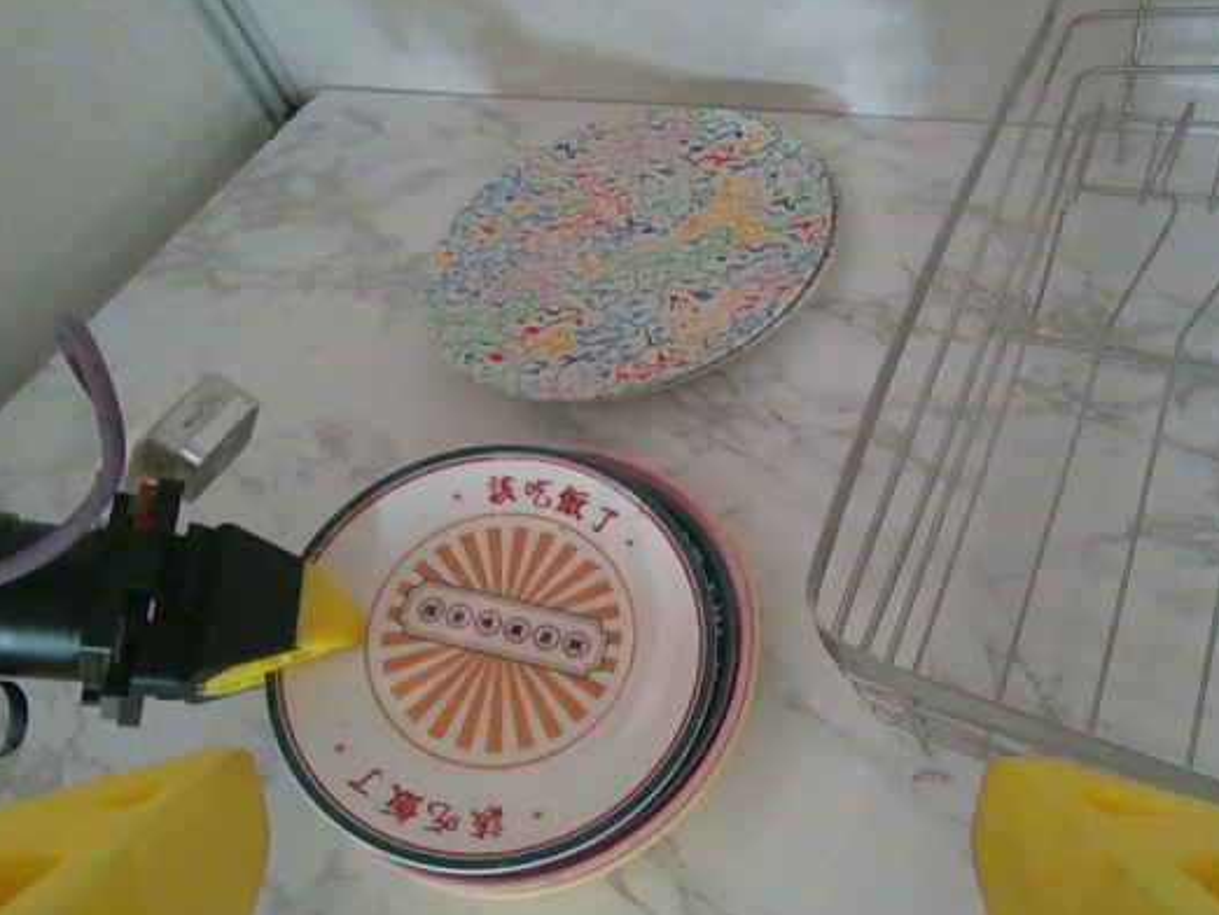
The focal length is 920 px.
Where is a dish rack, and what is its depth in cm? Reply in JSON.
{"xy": [1089, 554], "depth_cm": 37.8}
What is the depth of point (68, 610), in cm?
31.3
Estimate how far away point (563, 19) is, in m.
0.653
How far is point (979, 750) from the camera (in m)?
0.340
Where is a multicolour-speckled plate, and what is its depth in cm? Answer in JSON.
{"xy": [657, 239], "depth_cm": 55.3}
